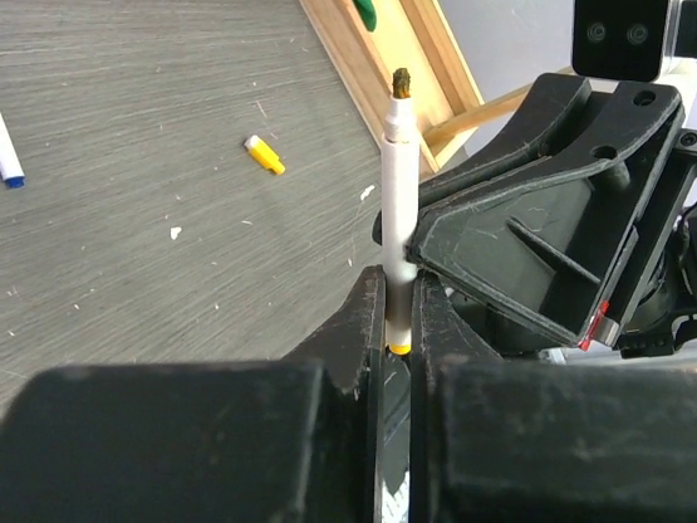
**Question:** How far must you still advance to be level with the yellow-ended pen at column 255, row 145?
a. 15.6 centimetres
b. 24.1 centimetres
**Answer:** b

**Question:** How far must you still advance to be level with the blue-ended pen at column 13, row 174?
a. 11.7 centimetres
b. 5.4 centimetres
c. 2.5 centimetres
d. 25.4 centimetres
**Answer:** a

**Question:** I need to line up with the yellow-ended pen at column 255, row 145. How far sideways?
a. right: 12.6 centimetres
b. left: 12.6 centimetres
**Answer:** b

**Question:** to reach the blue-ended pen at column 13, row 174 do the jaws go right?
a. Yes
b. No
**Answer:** b

